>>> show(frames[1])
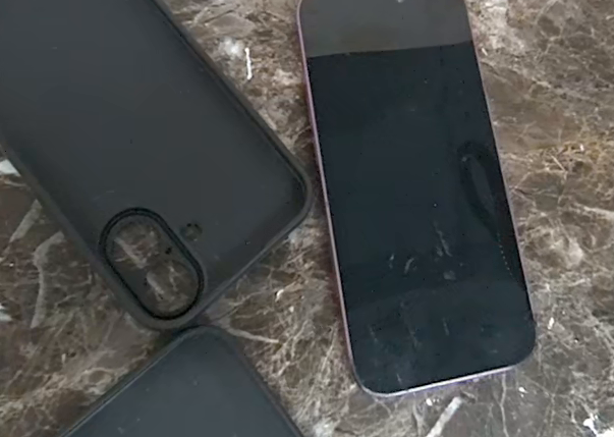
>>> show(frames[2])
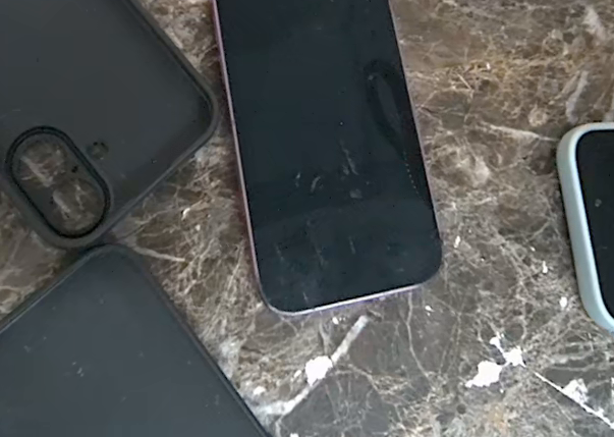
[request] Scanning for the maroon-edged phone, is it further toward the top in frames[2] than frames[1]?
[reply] yes
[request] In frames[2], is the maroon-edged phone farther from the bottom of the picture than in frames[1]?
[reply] yes
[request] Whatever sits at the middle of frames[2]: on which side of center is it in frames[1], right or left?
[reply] right
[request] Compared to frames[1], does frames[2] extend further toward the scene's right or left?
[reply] right
